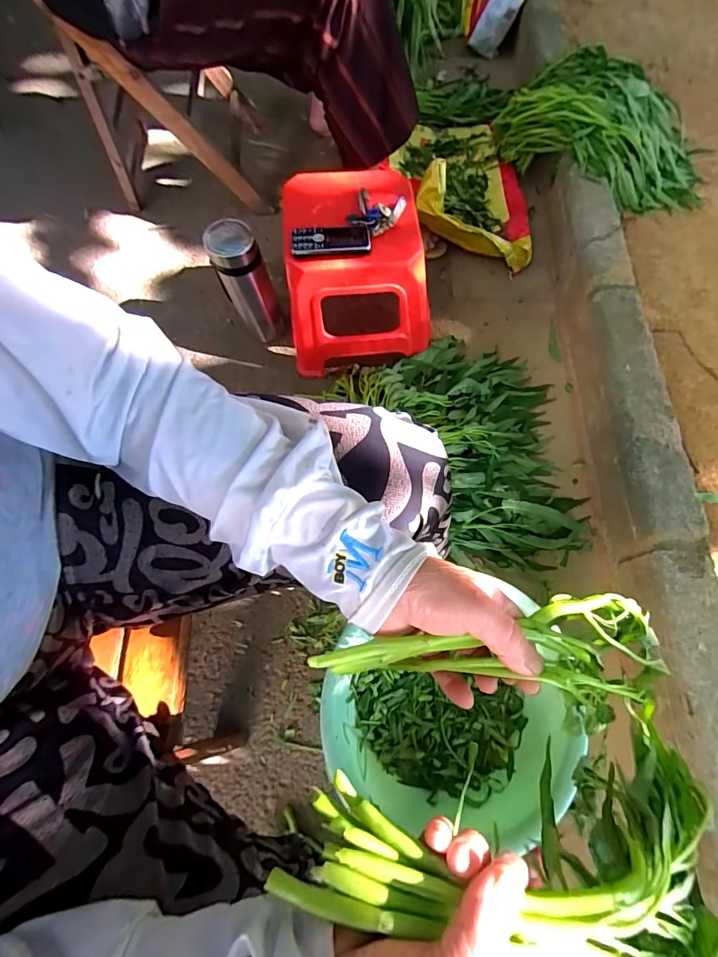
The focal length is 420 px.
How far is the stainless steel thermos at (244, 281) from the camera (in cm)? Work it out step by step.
Edge pixels: (217, 220), (274, 344)
Physical span across the line of sight ≈ 26.0 cm
Span in the image = √((274 - 217)² + (344 - 220)²) = 136 px
Depth = focal length × physical span / span in the image = 420 × 26.0 / 136 = 80.3 cm
